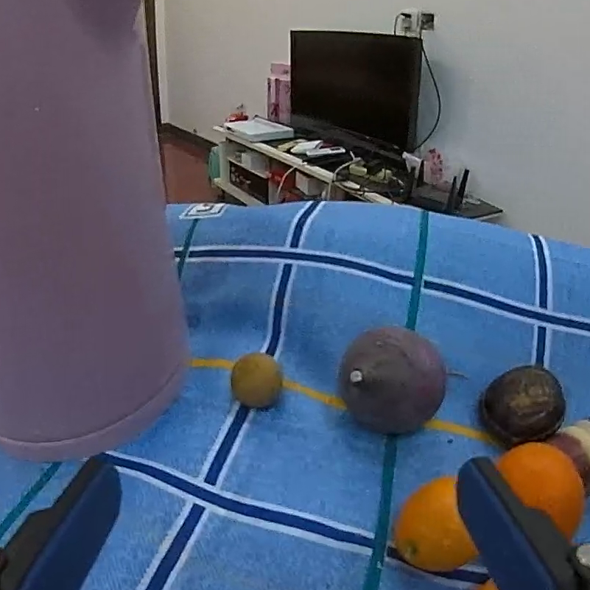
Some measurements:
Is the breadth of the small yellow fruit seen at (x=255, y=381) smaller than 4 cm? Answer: Yes
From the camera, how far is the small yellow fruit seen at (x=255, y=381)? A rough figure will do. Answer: 22 cm
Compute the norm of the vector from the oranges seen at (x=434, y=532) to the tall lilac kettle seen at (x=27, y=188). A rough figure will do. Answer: 19 cm
